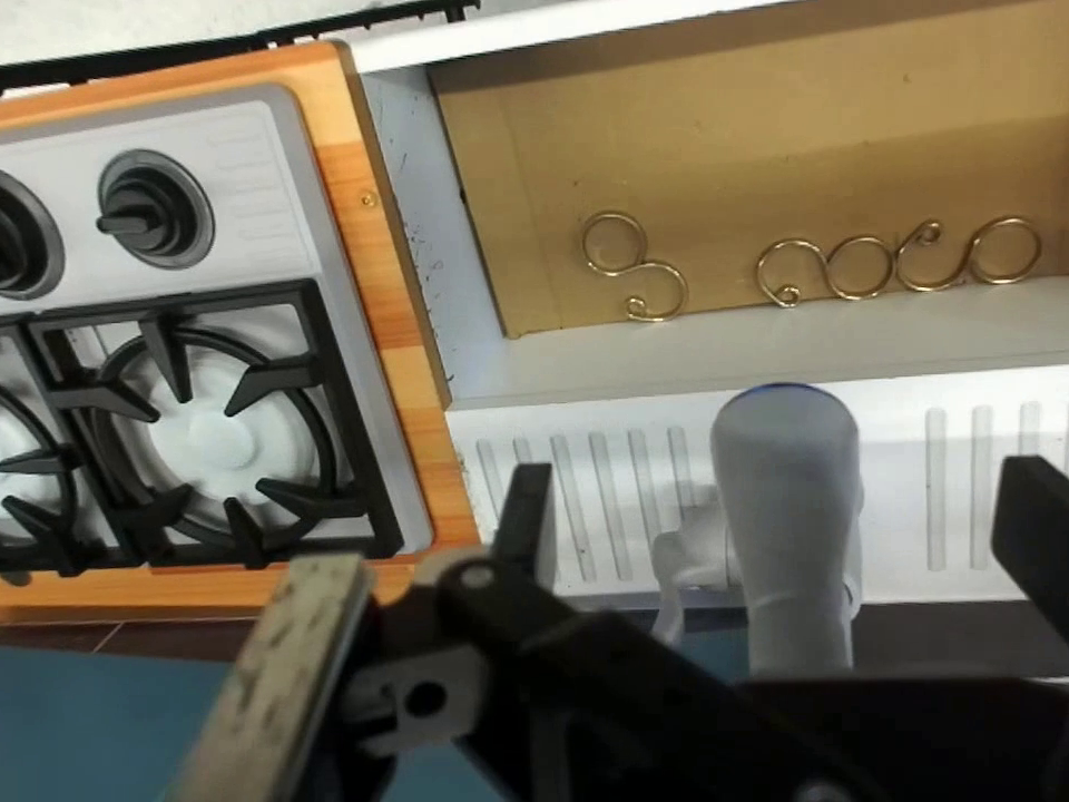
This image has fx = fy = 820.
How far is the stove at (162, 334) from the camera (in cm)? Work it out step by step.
Actual size ≈ 22.5 cm
Edges: (143, 106), (183, 564)
Size in pixels = sqrt((183 - 143)^2 + (564 - 106)^2) = 460 px
Depth = focal length * actual size / size in pixels = 820 * 22.5 / 460 = 40.1 cm
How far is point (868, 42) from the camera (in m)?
0.331
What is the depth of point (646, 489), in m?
0.353
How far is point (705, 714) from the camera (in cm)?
8.0
